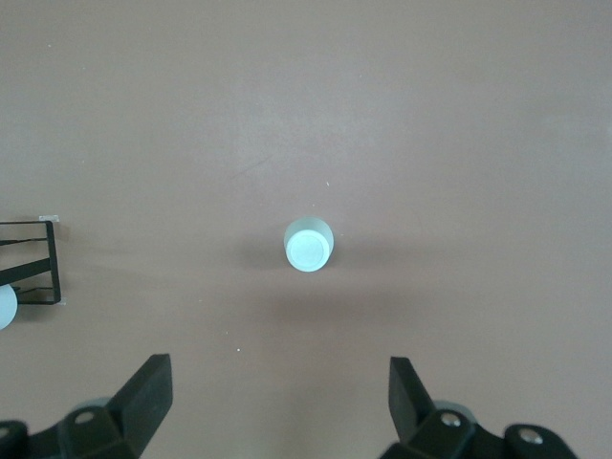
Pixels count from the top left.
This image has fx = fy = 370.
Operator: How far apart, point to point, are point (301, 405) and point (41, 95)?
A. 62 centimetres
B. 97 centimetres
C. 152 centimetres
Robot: A
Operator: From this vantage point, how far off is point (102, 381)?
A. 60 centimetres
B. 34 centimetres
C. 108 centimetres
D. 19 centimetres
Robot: A
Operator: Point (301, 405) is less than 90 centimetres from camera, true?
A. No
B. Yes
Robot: B
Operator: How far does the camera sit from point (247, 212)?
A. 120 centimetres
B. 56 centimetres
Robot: B
